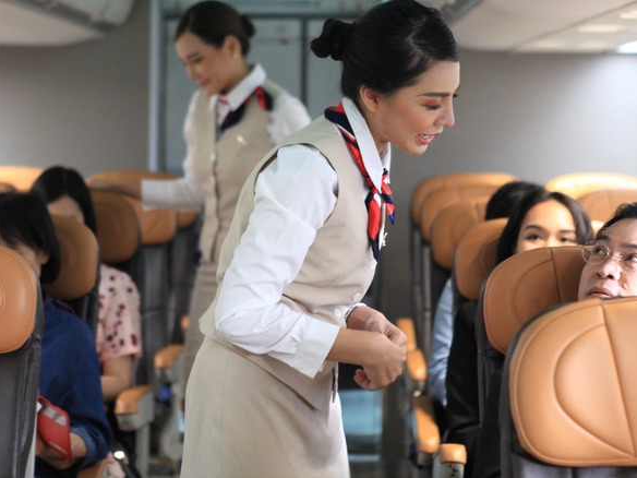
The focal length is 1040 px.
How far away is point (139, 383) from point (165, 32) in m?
4.30

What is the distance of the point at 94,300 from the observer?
3.19 meters

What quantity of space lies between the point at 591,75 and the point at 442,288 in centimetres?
370

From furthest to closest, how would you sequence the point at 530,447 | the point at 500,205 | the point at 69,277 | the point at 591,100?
1. the point at 591,100
2. the point at 500,205
3. the point at 69,277
4. the point at 530,447

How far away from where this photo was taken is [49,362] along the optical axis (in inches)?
111

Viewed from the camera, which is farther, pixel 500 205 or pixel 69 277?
pixel 500 205

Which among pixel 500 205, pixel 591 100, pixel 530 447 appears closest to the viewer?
pixel 530 447

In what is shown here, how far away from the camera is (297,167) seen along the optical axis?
1863 mm

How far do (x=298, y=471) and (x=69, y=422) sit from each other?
0.85 metres

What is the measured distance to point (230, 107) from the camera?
402cm

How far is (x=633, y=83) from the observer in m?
7.32

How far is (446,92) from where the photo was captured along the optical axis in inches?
77.4

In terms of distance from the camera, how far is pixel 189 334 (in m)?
4.35

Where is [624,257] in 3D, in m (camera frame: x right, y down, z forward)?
(0.67, 0.04, 2.27)

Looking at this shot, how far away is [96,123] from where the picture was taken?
25.5ft

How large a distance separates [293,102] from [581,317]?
245 centimetres

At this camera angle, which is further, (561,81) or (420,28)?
(561,81)

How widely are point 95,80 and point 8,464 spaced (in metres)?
5.77

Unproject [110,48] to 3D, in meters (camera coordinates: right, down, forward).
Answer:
(-1.53, -1.41, 7.68)

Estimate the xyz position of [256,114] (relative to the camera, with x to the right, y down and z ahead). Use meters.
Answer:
(-0.24, -0.49, 4.05)

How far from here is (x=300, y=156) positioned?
189cm

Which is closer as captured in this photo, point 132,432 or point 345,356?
point 345,356

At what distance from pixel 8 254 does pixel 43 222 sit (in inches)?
31.3
